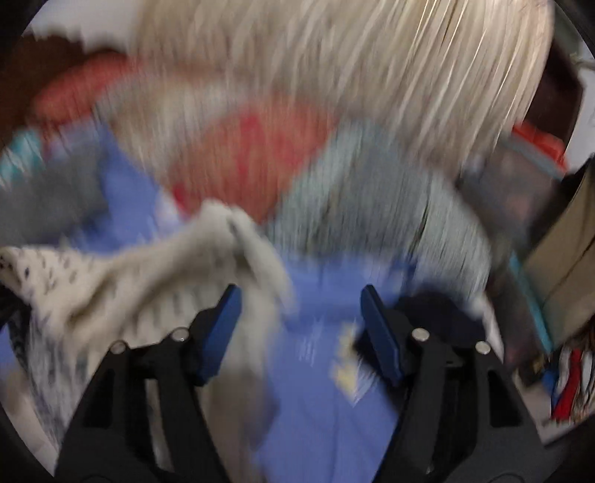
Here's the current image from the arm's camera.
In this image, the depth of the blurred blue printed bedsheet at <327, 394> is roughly 30.8 cm.
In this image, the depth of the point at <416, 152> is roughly 102.9 cm.
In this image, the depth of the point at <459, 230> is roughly 56.2 cm.
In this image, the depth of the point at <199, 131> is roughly 48.3 cm.
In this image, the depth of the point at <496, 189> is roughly 77.5 cm.
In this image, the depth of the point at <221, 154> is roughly 48.2 cm.
